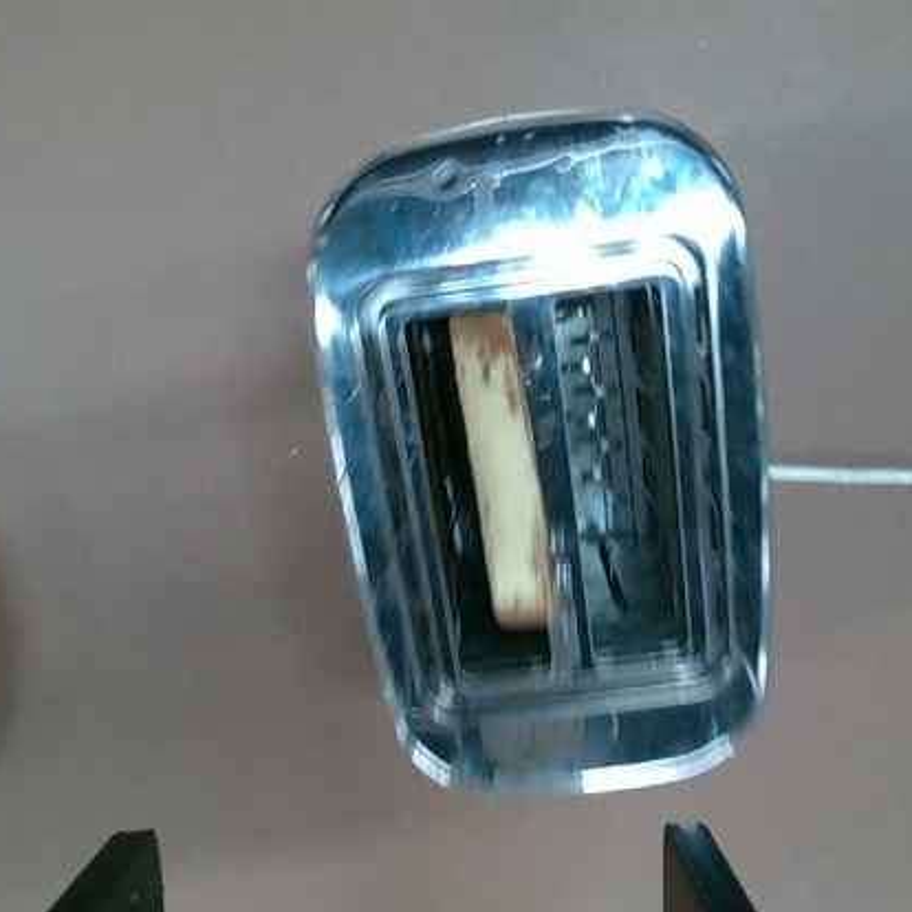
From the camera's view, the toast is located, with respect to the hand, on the right.
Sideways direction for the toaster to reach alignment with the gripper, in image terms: left.
